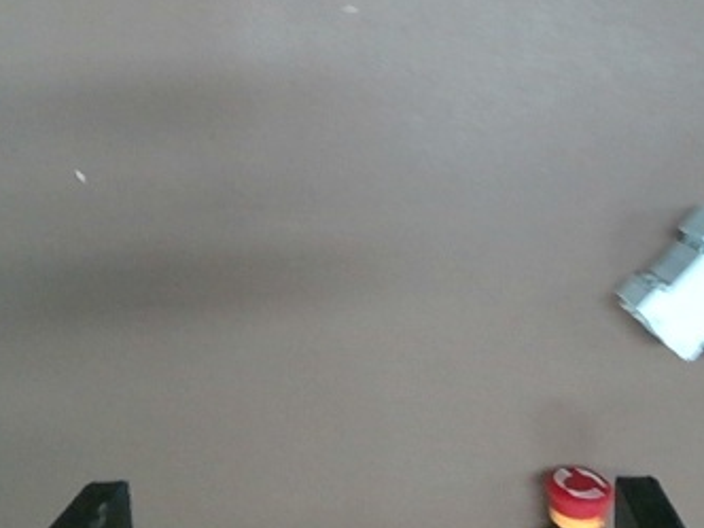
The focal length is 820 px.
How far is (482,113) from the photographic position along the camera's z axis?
1.445 feet

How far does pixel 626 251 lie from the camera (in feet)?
1.51

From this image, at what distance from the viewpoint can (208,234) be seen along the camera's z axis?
452mm

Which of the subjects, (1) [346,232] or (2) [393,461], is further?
(2) [393,461]

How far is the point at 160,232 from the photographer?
0.45 m

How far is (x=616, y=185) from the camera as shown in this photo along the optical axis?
451 mm

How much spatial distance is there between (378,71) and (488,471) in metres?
0.24

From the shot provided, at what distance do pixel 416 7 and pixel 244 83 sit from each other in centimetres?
10.0

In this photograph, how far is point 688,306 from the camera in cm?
43.4

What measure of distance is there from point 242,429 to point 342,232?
12.6 cm

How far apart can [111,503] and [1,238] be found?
1.113ft

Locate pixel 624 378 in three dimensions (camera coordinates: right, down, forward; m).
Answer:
(0.161, 0.067, 0.478)

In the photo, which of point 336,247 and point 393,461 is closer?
point 336,247

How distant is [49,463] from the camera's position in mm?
480

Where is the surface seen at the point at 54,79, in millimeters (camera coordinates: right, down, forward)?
(-153, -96, 432)

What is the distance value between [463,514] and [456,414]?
0.06 m

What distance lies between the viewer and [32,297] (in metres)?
0.46

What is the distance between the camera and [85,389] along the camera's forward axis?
0.47 metres

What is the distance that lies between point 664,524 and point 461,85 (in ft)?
1.11

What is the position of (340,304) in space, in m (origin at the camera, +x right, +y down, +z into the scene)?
(-0.006, 0.022, 0.463)

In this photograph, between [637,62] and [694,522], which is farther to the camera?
[694,522]
